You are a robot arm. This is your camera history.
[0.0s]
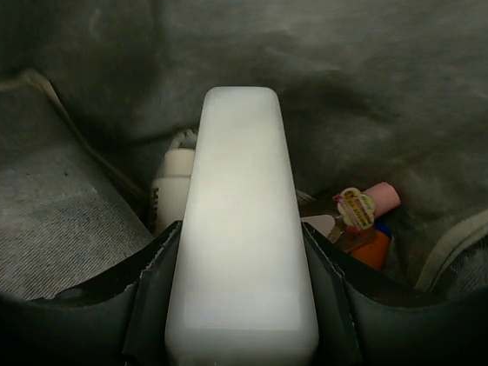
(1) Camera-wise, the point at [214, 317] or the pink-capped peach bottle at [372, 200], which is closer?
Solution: the point at [214, 317]
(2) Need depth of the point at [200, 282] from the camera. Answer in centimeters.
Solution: 10.7 cm
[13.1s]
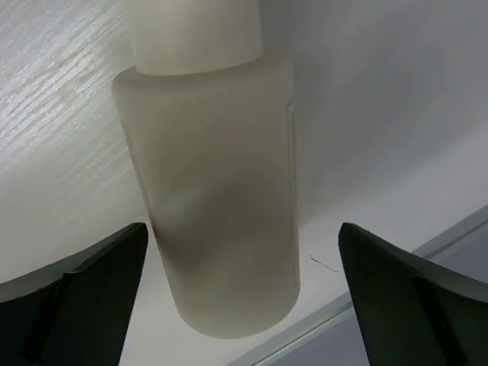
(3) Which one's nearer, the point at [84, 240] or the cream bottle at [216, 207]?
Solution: the cream bottle at [216, 207]
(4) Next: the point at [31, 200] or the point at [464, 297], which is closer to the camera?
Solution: the point at [464, 297]
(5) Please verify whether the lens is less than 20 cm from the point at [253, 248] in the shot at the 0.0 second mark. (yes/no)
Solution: yes
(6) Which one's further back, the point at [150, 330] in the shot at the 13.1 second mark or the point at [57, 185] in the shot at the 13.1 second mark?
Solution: the point at [150, 330] in the shot at the 13.1 second mark
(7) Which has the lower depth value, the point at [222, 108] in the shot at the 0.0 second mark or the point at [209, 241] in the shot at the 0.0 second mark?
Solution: the point at [209, 241] in the shot at the 0.0 second mark
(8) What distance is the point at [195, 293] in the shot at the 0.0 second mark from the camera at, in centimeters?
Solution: 10.4 cm
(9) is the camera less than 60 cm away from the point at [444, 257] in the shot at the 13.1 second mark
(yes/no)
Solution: yes
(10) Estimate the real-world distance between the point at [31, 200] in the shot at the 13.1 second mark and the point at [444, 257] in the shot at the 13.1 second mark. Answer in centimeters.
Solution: 30.6 cm
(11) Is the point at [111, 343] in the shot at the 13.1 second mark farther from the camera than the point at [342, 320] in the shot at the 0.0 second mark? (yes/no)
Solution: yes
